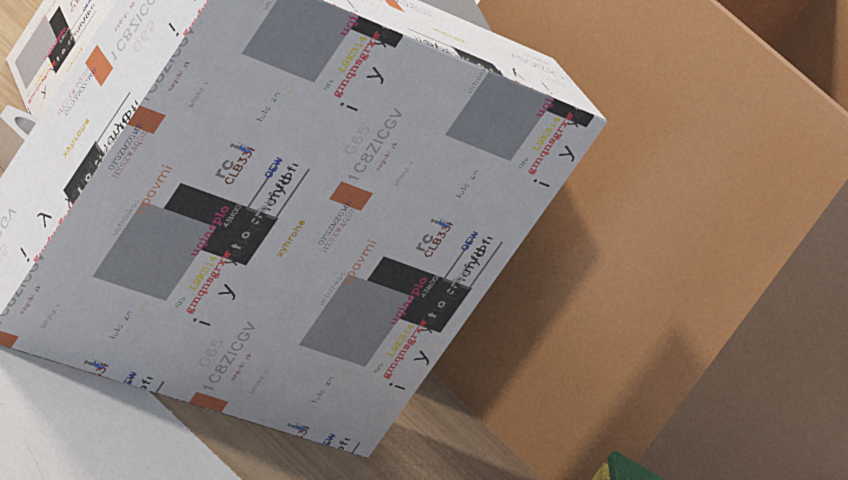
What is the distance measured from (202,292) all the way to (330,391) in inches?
3.58

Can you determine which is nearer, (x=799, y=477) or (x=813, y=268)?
(x=813, y=268)

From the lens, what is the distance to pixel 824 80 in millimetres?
1823

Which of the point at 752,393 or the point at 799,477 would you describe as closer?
the point at 752,393

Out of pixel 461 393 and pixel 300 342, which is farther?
pixel 461 393

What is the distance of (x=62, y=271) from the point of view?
1327 mm

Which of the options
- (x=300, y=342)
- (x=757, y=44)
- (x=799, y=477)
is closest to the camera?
(x=300, y=342)

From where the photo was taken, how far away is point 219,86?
1308 mm

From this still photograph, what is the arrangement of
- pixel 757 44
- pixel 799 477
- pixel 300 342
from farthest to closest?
pixel 799 477, pixel 757 44, pixel 300 342

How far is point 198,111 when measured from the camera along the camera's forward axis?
131.0 cm

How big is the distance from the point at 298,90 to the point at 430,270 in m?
0.123

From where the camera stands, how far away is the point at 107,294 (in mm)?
1343

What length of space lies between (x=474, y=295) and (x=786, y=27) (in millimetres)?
455

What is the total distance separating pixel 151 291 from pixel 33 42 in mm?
279

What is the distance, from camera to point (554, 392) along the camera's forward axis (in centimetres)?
156.6

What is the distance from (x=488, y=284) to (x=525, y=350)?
0.147 metres

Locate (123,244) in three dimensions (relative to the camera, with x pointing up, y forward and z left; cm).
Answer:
(-0.2, 133.2, 11.7)

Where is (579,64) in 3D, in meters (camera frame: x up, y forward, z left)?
(0.080, 1.567, -0.071)

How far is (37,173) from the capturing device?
1333mm

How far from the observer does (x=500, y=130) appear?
1.385 m

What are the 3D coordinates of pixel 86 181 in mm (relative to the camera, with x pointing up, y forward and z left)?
(22, 1307, 129)

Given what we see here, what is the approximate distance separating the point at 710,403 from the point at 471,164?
0.228 meters

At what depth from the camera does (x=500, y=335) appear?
1.582 metres
